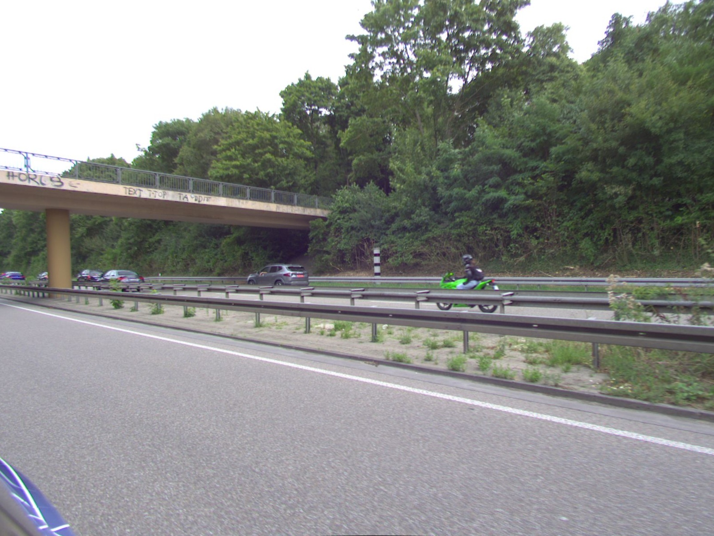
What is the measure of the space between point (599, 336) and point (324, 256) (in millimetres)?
28919

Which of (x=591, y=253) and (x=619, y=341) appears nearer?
(x=619, y=341)

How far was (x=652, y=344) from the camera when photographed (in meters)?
5.91

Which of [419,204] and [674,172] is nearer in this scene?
[674,172]

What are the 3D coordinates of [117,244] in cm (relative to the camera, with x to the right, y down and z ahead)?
(-3612, -342, 6912)

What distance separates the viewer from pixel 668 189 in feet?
65.2

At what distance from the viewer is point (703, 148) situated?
18.6 metres

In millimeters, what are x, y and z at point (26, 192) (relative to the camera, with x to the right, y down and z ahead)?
(-16769, -3741, 23408)

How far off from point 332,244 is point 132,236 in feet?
122

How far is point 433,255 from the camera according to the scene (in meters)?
27.8

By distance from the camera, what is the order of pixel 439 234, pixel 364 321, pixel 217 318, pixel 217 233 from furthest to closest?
pixel 217 233 > pixel 439 234 > pixel 217 318 > pixel 364 321

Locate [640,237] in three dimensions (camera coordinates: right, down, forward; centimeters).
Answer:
(1411, -146, 2151)

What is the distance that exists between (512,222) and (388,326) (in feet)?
56.8

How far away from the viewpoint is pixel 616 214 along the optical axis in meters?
21.2

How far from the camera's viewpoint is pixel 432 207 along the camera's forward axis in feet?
97.4

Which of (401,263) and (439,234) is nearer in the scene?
(439,234)

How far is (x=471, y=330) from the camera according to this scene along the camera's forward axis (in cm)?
820

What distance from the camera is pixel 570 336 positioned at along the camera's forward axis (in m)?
6.58

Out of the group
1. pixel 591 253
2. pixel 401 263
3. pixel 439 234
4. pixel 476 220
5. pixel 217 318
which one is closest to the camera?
pixel 217 318

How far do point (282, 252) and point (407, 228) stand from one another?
1555 centimetres

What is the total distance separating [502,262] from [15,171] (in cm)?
2495

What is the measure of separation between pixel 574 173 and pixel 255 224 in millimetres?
24780

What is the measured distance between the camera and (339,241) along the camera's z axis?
3390cm
